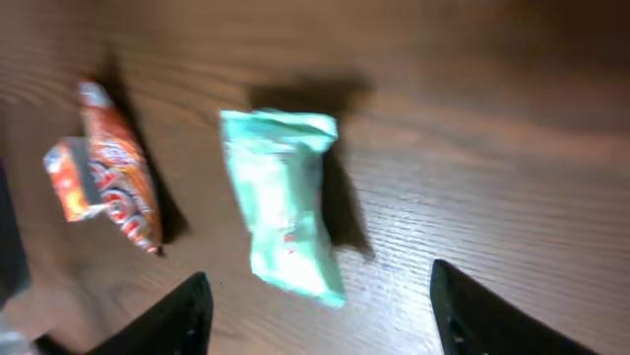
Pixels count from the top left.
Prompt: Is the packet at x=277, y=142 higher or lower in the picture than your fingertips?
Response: Higher

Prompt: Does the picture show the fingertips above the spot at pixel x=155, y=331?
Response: Yes

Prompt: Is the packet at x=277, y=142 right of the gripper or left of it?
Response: Left

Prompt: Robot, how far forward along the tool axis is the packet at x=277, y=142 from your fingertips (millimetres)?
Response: 89 millimetres

